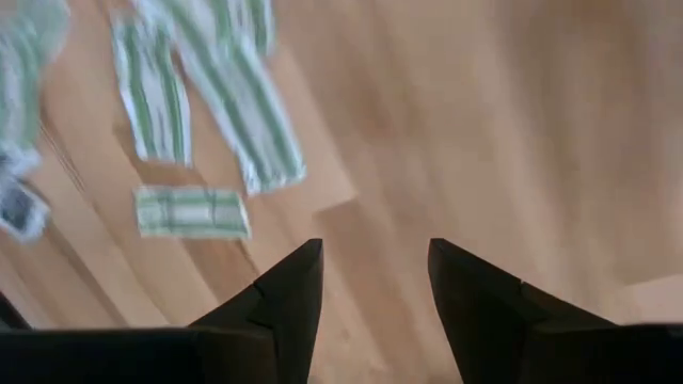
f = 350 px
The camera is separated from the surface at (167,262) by 25.1 centimeters.
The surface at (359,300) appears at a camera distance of 23.6 centimeters.
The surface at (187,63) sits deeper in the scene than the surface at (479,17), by 2.9 centimeters.
